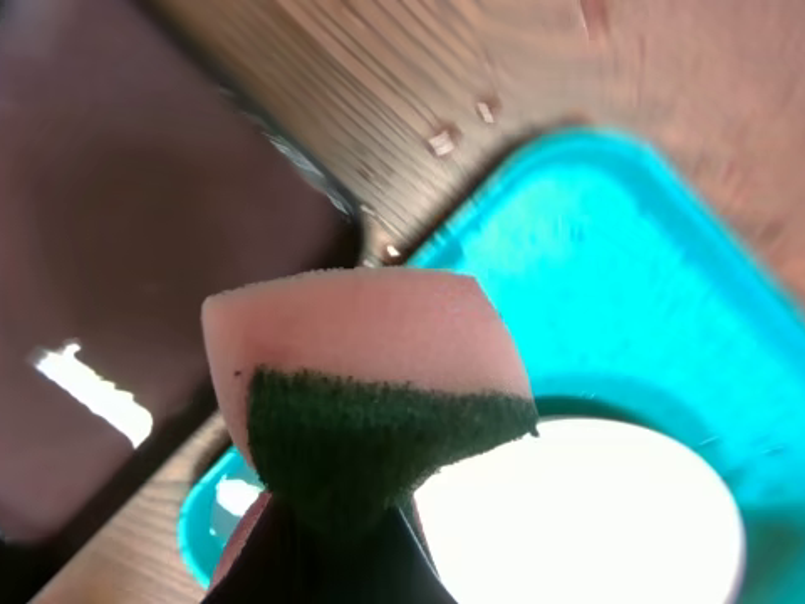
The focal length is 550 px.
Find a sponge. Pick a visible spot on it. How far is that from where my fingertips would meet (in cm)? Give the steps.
Where the fingertips would meet: pixel (322, 497), depth ~ 9.5 cm
Sponge: pixel (351, 437), depth ~ 7.7 cm
Forward = object depth - fingertip depth = 7.7 - 9.5 = -1.8 cm
Right of the fingertips ~ 0.4 cm
Down from the fingertips ~ -1.5 cm
Straight-line distance = sqrt(forward**2 + right**2 + down**2) = sqrt((-1.8)**2 + 0.4**2 + (-1.5)**2) = 2.4 cm
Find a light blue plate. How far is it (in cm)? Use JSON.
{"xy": [668, 344], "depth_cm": 26.7}
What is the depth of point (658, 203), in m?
0.241
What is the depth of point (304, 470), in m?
0.075
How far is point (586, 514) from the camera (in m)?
0.288
